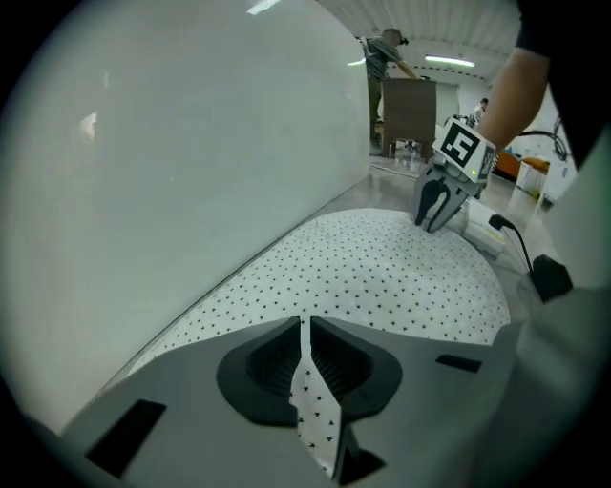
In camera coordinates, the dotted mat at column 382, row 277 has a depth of 7 inches.
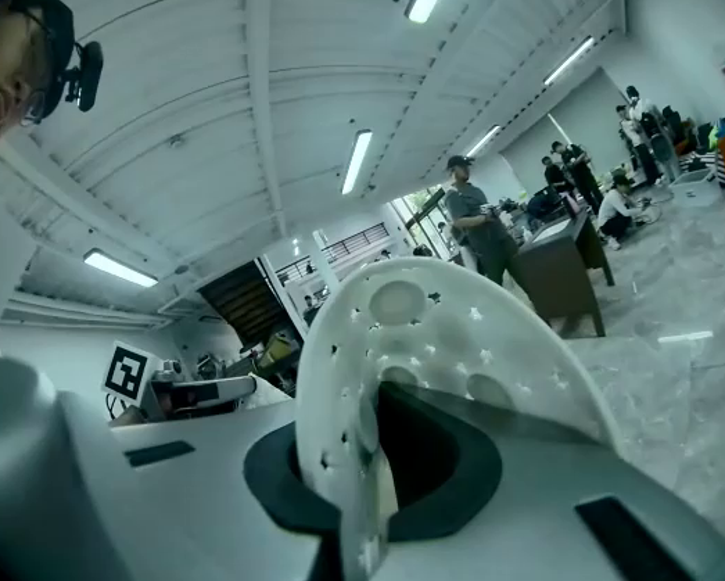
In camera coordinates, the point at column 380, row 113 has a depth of 86 inches.
